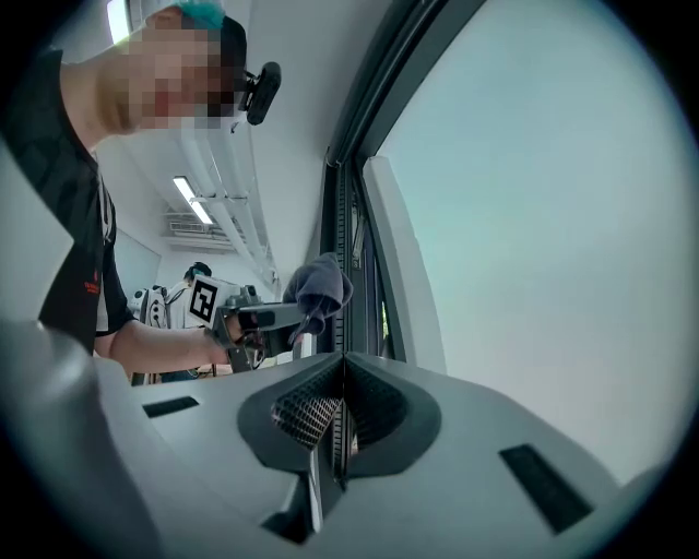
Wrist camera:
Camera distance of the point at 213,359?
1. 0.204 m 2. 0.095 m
1
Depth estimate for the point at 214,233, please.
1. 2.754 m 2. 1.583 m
1
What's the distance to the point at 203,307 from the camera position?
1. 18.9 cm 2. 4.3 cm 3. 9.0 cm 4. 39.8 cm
1
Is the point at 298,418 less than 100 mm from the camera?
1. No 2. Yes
2
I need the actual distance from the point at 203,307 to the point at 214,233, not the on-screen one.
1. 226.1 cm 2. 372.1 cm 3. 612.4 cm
2
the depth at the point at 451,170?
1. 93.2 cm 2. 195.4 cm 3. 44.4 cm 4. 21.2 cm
4
